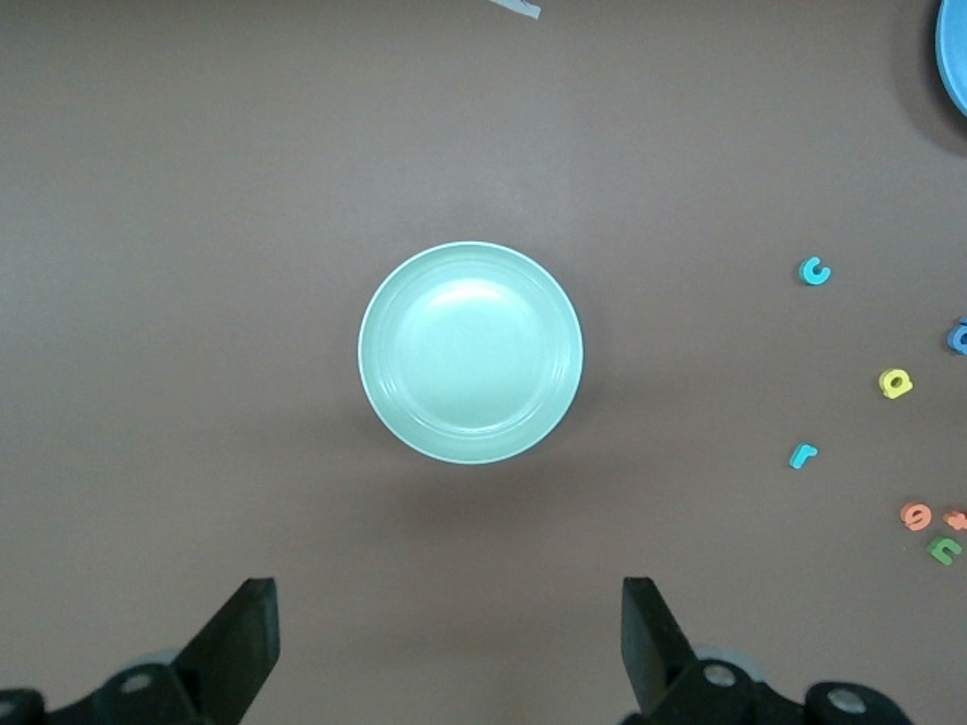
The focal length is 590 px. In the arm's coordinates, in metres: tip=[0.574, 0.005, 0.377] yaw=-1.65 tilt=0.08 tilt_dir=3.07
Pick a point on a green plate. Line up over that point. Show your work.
Green plate: pixel (472, 354)
Where the gripper would land: (476, 369)
Error right in the picture ~ -0.003 m
Error up in the picture ~ 0.014 m
Picture right, in the arm's axes = (cos(yaw), sin(yaw)) = (cos(-1.65), sin(-1.65)) = (-0.079, -0.997)
Picture up, in the arm's axes = (-sin(yaw), cos(yaw)) = (0.997, -0.079)
Move = error right * picture right + error up * picture up = -0.003 * (-0.079, -0.997) + 0.014 * (0.997, -0.079) = (0.014, 0.002) m
Target = tip + move = (0.574, 0.005) + (0.014, 0.002) = (0.588, 0.007) m
Length of the move = sqrt(0.014**2 + 0.002**2) = 0.014 m
Lined up already (within 0.02 m)? 0.014 < 0.02, so yes
